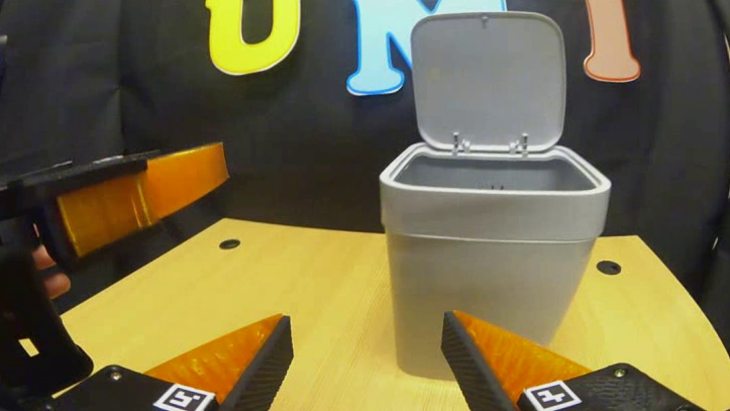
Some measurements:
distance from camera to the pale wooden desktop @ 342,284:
52.3 cm
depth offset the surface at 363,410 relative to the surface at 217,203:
-57.0 cm
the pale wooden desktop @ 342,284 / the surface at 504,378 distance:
45.1 cm
